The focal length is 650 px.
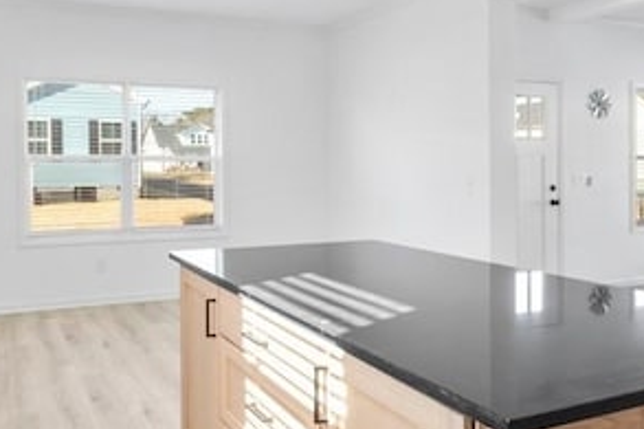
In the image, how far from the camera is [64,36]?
5586 mm

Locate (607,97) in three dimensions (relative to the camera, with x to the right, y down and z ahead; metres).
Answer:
(2.86, -1.20, 6.64)

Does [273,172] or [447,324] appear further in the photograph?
[273,172]

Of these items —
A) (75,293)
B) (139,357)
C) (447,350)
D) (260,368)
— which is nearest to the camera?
(447,350)

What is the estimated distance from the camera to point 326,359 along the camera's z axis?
1690mm

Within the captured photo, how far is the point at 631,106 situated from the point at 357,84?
2.87 metres

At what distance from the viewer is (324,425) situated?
171cm

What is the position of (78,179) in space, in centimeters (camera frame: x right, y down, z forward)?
(-226, -33, 586)

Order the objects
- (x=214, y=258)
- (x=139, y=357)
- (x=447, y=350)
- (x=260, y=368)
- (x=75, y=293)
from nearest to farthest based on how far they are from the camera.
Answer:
(x=447, y=350) → (x=260, y=368) → (x=214, y=258) → (x=139, y=357) → (x=75, y=293)

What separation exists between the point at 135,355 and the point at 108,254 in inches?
70.8

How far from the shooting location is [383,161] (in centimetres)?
610

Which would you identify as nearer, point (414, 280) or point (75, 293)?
point (414, 280)

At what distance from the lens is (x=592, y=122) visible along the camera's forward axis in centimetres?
657

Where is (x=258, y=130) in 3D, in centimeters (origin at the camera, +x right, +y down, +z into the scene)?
(-67, -87, 661)

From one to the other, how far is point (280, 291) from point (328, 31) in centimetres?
527

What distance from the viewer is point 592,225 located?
6.68 metres

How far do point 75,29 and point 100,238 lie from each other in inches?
75.6

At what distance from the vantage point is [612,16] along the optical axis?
251 inches

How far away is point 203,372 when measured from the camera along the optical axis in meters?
2.65

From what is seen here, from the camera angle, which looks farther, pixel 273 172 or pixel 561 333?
pixel 273 172

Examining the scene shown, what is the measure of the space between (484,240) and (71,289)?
142 inches

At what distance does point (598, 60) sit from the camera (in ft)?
21.6

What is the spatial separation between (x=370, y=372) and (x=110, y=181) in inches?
197
